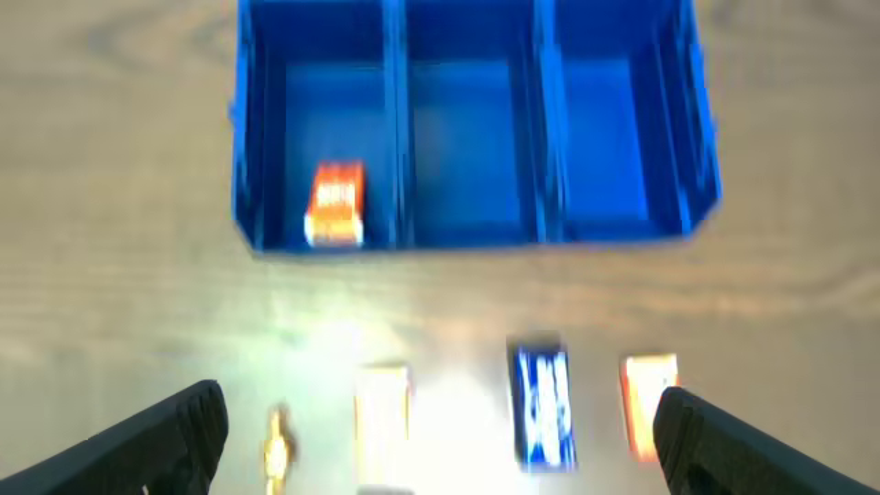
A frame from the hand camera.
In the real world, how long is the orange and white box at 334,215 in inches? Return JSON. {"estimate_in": 2}
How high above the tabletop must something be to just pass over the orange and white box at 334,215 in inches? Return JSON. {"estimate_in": 2}
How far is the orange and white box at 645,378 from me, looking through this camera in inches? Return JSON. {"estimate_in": 13}
